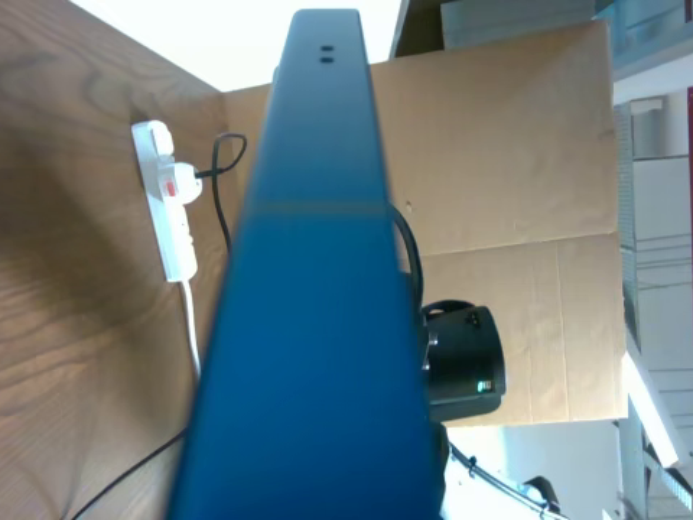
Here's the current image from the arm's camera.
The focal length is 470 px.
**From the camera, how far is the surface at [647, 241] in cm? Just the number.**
300.9

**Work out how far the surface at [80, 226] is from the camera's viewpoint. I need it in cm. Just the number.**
42.8

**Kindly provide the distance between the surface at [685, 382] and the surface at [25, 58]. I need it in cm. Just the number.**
381.1

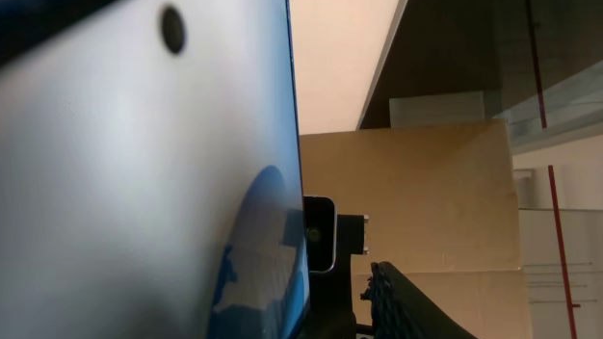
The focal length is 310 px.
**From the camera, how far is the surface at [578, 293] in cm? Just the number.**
259.7

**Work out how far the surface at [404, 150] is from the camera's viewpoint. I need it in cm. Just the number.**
86.2

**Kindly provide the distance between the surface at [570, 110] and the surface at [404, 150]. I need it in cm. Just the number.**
238.6

